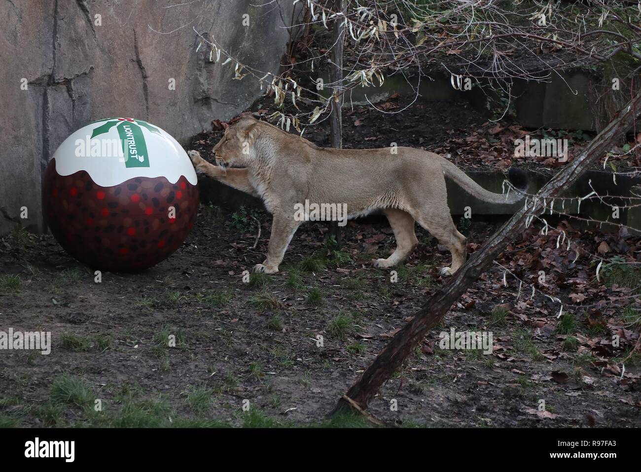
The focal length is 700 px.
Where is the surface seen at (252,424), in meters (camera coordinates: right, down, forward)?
(-0.40, 1.11, 4.12)

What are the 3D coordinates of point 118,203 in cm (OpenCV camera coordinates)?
(-174, -28, 600)

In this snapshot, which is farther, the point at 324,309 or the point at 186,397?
the point at 324,309

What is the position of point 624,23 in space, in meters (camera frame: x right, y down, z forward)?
(1.83, -1.27, 4.21)

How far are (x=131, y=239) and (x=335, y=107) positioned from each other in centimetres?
283

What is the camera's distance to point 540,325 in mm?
6273

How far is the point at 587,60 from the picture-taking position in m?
6.69

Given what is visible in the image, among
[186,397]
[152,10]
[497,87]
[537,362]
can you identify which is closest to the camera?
[186,397]

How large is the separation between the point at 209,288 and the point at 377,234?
273cm

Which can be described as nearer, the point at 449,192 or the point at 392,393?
the point at 392,393

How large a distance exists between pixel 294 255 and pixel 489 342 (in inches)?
111

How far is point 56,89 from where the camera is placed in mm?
7309

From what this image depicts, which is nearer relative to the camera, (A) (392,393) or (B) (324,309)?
(A) (392,393)

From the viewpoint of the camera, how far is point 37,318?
5.39m

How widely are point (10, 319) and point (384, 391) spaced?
288cm

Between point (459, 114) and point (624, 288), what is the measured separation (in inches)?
157

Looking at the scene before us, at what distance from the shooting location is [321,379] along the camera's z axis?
4980 millimetres

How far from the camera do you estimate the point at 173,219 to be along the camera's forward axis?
631 centimetres

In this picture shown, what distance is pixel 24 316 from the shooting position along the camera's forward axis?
540 centimetres

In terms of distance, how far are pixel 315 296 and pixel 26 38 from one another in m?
3.86

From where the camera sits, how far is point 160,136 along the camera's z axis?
6.42 meters

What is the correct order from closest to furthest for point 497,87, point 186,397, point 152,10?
1. point 186,397
2. point 152,10
3. point 497,87

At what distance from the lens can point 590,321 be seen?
6242 millimetres
